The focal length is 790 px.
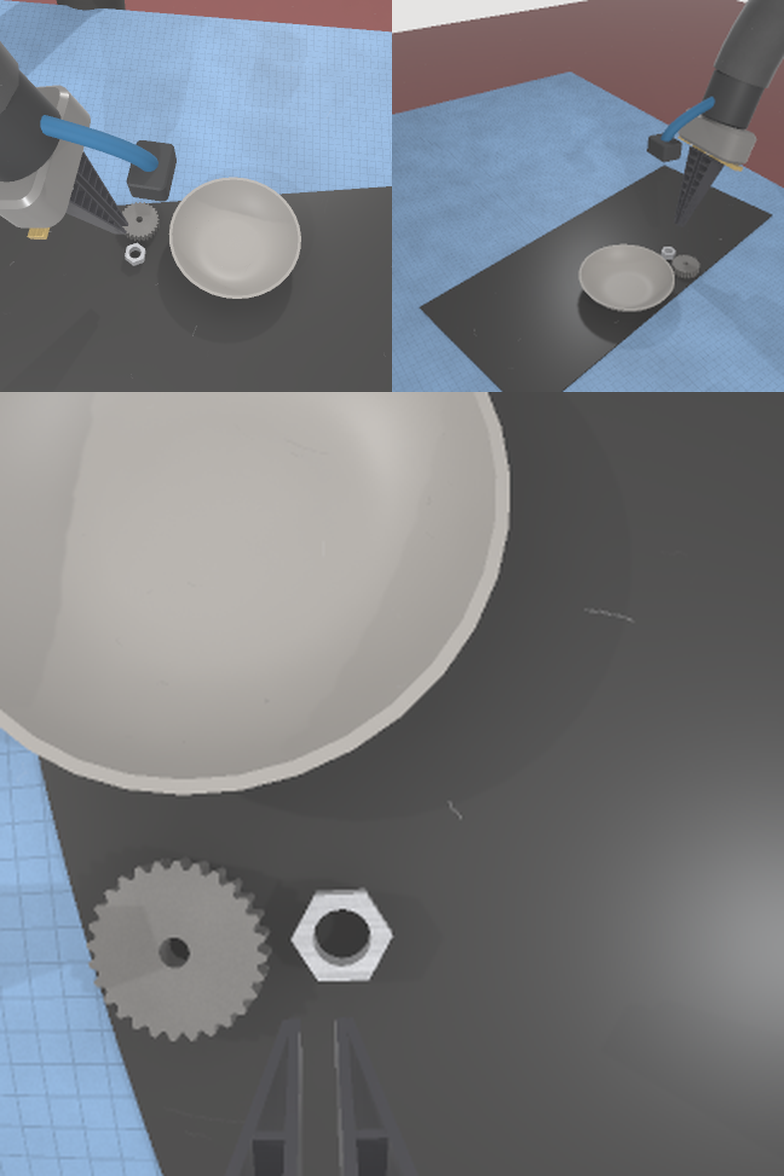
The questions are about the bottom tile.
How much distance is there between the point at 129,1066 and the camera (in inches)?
6.94

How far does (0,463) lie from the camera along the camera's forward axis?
16.4 centimetres

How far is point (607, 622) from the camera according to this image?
0.19 m

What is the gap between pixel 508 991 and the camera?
18.2 centimetres

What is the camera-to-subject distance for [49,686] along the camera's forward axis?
6.39 inches

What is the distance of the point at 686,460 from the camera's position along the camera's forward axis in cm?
18.9

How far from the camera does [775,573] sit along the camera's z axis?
18.9 cm

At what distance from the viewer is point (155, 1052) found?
0.580ft

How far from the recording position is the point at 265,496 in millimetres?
179
